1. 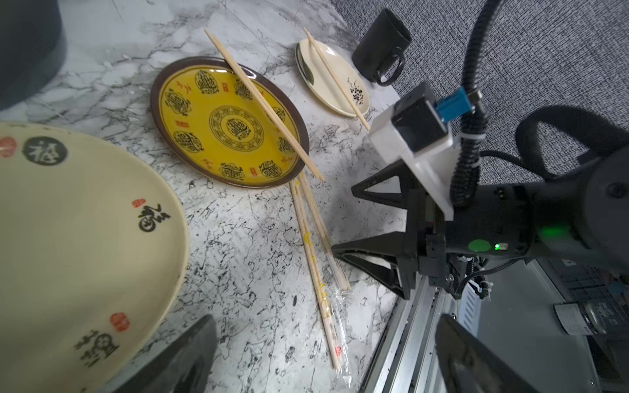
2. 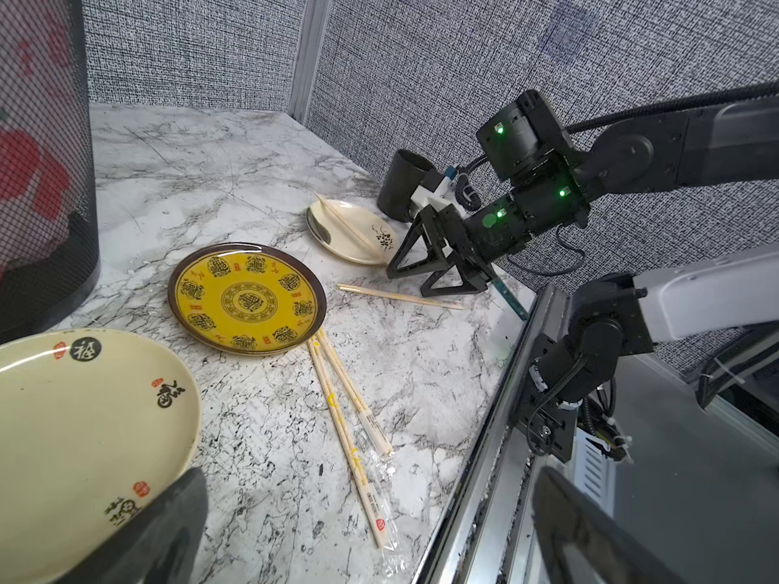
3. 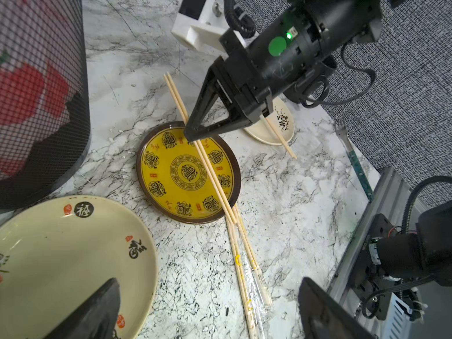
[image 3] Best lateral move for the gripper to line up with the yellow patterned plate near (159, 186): left.
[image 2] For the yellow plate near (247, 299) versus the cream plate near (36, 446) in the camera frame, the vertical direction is up.
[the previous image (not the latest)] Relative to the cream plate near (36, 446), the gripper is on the right.
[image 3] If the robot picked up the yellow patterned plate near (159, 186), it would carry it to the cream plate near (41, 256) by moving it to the left in the frame.
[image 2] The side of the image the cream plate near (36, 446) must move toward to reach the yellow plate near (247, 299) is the right.
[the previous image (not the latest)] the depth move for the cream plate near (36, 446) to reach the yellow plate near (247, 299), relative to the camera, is farther
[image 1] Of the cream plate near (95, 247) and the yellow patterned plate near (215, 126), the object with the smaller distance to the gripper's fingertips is the cream plate.
